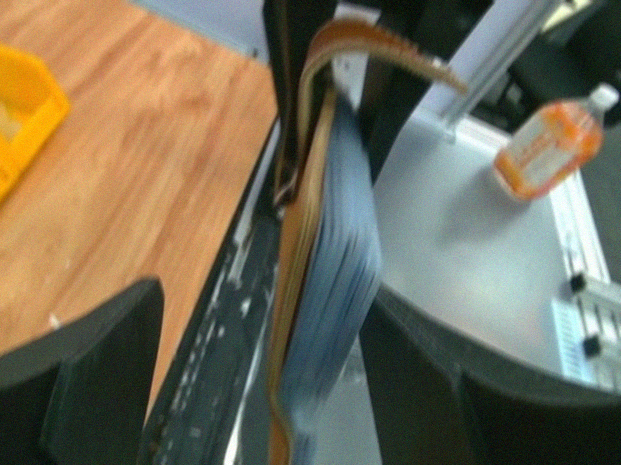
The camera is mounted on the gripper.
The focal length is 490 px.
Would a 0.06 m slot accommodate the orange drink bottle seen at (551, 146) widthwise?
Nope.
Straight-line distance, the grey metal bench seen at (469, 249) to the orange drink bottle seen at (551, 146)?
0.210 m.
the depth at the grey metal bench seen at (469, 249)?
0.721 m.
